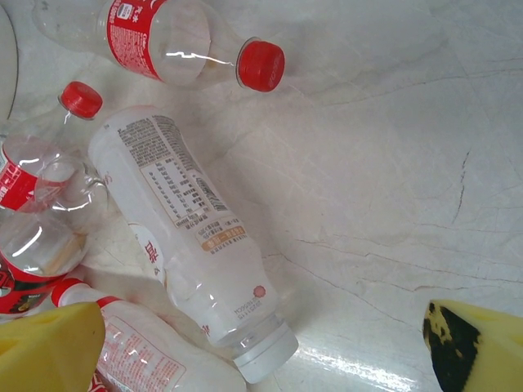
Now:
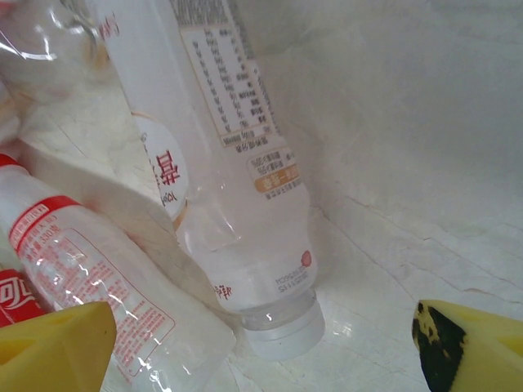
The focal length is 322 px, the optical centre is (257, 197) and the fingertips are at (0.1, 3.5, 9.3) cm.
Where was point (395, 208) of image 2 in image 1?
[334, 238]
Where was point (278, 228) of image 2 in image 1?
[226, 272]
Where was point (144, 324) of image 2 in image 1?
[164, 374]
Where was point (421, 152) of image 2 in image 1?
[336, 190]
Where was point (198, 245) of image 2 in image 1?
[178, 298]
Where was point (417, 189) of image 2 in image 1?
[344, 218]
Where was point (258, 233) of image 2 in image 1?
[212, 279]
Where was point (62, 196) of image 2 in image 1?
[109, 296]
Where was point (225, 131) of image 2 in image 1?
[177, 218]
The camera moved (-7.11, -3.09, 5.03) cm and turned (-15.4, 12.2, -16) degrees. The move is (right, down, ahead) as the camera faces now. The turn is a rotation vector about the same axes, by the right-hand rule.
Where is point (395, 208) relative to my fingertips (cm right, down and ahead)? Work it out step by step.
In image 1: (334, 238)
Lens distortion: small
With the camera's turn undone = (334, 238) rotated by (15.4, -12.2, 16) degrees = (262, 161)
Parallax in x = 262 − 395 = -133 px
Pixels from centre = 262 − 257 = 5 px
Depth = (focal length × move right − pixels from centre × move ahead) ÷ parallax = (322 × (-7.11) − 5 × 5.03) ÷ (-133) = (-2289.42 − 25.15) ÷ (-133) = -2314.57 ÷ (-133) = 17.4 cm
Right of the camera = (x − centre x) × depth ÷ focal length = (395 − 257) × 17.4 ÷ 322 = 7.5 cm
Down from the camera = (y − centre y) × depth ÷ focal length = (208 − 197) × 17.4 ÷ 322 = 0.6 cm
Offset = (right, down, depth) − fingertips = (7.5, 0.6, 17.4) − (0.1, 3.5, 9.3) = (7.4, -2.9, 8.1) cm
Between the fingers? no
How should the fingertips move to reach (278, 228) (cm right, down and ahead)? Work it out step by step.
In image 1: (226, 272)
Lens distortion: small
With the camera's turn undone = (226, 272) rotated by (15.4, -12.2, 16) degrees = (148, 165)
Parallax in x = 148 − 278 = -130 px
Pixels from centre = 148 − 257 = -109 px
Depth = (focal length × move right − pixels from centre × move ahead) ÷ parallax = (322 × (-7.11) − (-109) × 5.03) ÷ (-130) = (-2289.42 − (-548.27)) ÷ (-130) = -1741.15 ÷ (-130) = 13.4 cm
Right of the camera = (x − centre x) × depth ÷ focal length = (278 − 257) × 13.4 ÷ 322 = 0.9 cm
Down from the camera = (y − centre y) × depth ÷ focal length = (228 − 197) × 13.4 ÷ 322 = 1.3 cm
Offset = (right, down, depth) − fingertips = (0.9, 1.3, 13.4) − (0.1, 3.5, 9.3) = (0.8, -2.2, 4.1) cm
Between the fingers? no
